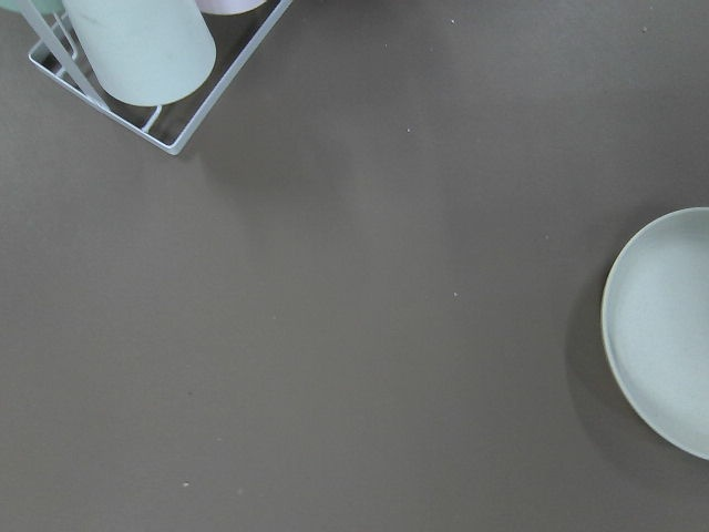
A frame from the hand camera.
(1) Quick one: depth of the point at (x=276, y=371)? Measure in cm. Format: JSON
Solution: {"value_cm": 39.5}
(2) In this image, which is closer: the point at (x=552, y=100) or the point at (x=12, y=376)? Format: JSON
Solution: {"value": "point at (x=12, y=376)"}
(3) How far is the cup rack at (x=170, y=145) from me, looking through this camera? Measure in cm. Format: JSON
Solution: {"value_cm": 41.8}
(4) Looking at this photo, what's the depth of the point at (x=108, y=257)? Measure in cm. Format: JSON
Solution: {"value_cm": 40.5}
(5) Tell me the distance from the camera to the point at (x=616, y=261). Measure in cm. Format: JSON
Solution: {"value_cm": 41.1}
